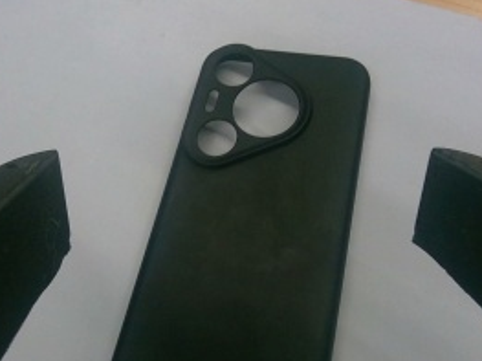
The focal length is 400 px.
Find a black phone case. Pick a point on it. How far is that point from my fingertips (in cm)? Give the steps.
Where the fingertips would meet: at (245, 198), depth ~ 11.2 cm
Black phone case: at (230, 332), depth ~ 14.5 cm
Forward = object depth - fingertip depth = 14.5 - 11.2 = 3.3 cm
Right of the fingertips ~ -0.3 cm
Down from the fingertips ~ 5.1 cm
Straight-line distance = sqrt(forward**2 + right**2 + down**2) = sqrt(3.3**2 + (-0.3)**2 + 5.1**2) = 6.1 cm
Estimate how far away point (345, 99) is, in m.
0.171
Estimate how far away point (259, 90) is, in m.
0.184
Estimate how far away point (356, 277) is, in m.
0.154
